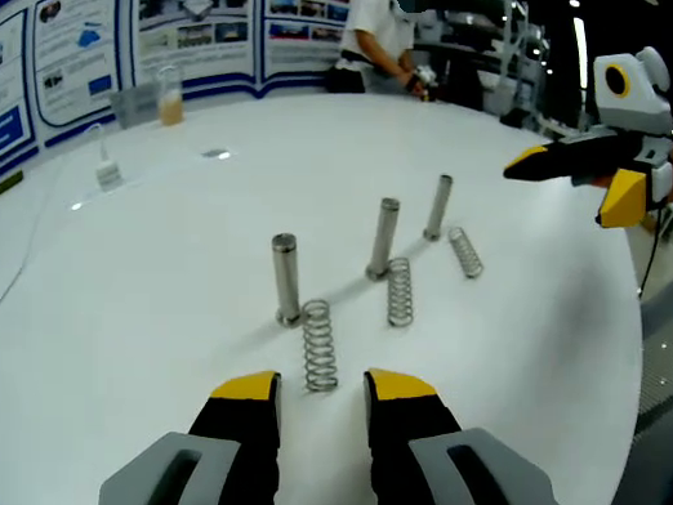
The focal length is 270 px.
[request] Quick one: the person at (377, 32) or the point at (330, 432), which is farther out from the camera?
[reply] The more distant is the person at (377, 32).
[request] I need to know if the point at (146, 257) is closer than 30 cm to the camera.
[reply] yep
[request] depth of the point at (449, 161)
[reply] Around 41.8 cm.
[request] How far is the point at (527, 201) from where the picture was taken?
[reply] Maybe 32.9 cm.
